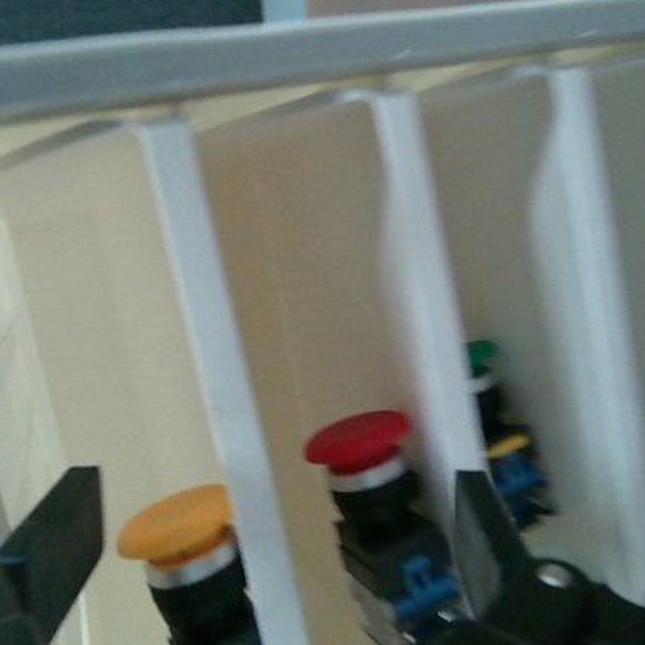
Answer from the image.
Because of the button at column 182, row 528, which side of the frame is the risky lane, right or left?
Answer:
left
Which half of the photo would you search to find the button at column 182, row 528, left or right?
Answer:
left
